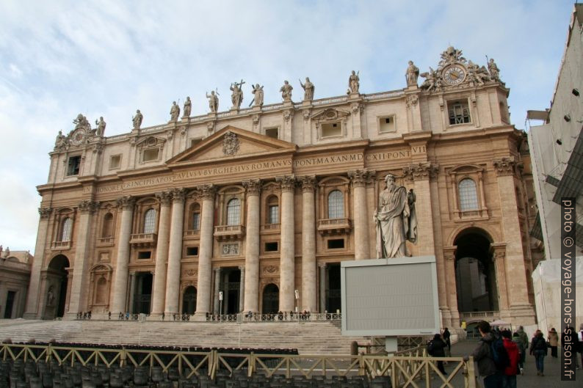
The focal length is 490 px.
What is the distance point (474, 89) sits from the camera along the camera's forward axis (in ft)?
132

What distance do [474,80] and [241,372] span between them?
117 feet

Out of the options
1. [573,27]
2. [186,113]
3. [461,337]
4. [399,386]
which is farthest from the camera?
[186,113]

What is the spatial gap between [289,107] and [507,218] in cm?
2044

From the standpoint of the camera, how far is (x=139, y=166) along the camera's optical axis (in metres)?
48.5

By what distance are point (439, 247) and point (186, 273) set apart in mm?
21615

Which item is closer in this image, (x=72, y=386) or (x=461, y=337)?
(x=72, y=386)

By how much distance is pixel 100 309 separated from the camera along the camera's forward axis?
45938 millimetres

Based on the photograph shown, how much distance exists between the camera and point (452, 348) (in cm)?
2884

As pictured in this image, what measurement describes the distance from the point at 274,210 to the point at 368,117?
37.9ft

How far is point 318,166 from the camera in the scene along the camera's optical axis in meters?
41.7

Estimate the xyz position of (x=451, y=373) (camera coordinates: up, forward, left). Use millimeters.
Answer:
(-3790, 10258, -3380)

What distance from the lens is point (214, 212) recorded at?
143ft

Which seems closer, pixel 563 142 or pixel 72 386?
pixel 72 386

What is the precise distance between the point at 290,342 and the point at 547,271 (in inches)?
603

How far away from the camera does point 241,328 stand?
1293 inches

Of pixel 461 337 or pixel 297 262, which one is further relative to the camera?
pixel 297 262

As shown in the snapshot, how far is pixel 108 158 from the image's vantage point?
5084 cm

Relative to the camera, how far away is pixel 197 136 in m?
47.0

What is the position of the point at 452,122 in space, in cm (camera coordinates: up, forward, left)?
(606, 4103, -1358)

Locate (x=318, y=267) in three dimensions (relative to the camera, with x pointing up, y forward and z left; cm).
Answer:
(-599, 3972, -219)

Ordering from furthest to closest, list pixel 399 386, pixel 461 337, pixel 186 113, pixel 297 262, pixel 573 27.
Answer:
pixel 186 113 > pixel 297 262 > pixel 461 337 > pixel 573 27 > pixel 399 386

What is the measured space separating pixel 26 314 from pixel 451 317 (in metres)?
39.7
